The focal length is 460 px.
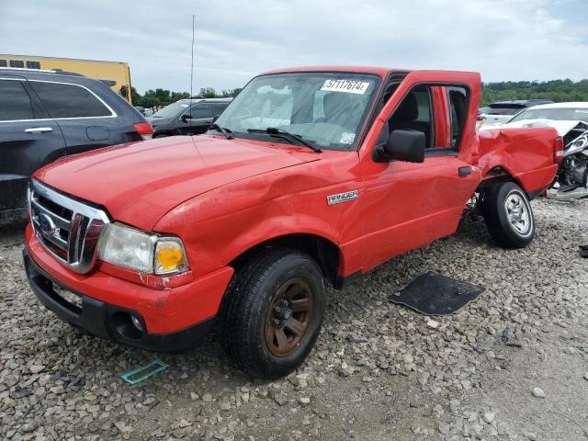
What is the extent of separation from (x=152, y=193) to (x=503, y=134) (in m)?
4.02

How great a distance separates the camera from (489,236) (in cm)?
564

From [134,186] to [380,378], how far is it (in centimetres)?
187

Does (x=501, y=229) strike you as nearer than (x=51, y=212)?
No

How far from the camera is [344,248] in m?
3.04

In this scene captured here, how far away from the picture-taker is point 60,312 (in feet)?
8.24

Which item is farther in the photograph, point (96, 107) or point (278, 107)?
point (96, 107)

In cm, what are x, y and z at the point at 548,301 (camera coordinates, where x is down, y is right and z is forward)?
(70, 220, 400)

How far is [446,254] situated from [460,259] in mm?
165

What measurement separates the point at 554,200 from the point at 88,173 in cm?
813

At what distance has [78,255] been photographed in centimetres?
233

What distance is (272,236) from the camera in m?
2.53

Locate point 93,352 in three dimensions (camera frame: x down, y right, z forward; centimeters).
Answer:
(86, -130, 300)

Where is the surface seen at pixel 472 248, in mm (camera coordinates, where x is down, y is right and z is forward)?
(319, 2035, 5266)

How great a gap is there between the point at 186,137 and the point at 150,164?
98 centimetres

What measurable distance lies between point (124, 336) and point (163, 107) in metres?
12.1

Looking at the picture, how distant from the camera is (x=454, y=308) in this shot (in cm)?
382

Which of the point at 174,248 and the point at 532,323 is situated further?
the point at 532,323

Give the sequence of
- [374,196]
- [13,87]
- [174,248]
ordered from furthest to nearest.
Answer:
1. [13,87]
2. [374,196]
3. [174,248]

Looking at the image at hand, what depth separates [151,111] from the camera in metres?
16.6

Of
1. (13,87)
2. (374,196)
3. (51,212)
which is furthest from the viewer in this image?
(13,87)

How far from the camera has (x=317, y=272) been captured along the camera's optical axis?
286 centimetres

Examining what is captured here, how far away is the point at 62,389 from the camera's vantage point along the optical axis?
2.65 m
